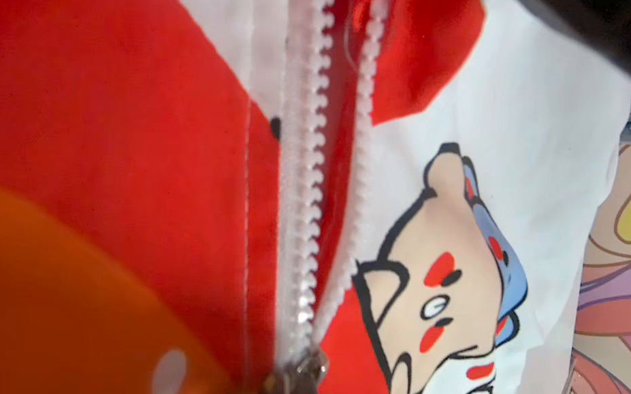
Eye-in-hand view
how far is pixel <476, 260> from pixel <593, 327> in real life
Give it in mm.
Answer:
572 mm.
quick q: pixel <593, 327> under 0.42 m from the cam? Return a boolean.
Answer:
False
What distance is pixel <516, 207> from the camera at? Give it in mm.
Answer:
194 mm.
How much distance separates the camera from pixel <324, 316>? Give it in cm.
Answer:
11.2 cm.
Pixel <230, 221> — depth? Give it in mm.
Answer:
91 mm.
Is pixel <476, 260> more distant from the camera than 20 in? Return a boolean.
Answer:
False
